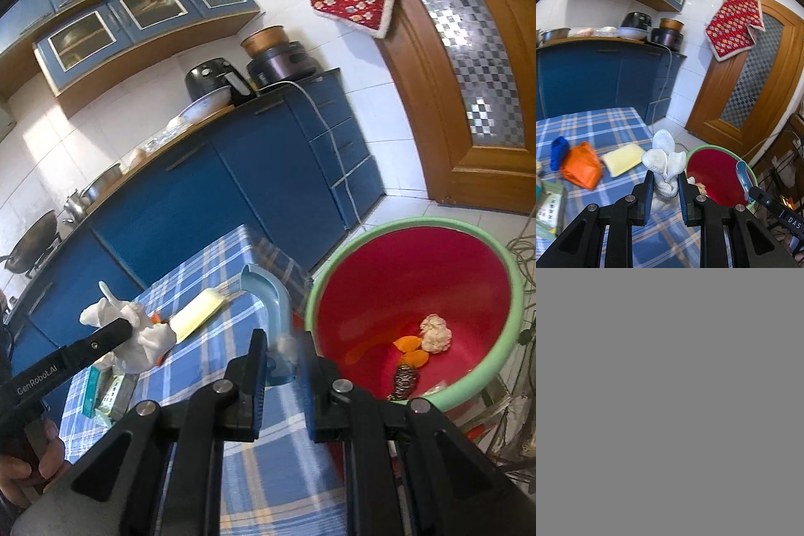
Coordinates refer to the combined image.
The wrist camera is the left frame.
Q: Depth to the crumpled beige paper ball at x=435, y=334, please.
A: 35.4 centimetres.
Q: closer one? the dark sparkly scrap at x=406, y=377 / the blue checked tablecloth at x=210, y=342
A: The blue checked tablecloth.
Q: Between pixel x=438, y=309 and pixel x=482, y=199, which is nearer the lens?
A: Pixel x=438, y=309.
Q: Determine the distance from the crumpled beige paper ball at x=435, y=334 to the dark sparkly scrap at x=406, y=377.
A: 9.0 centimetres.
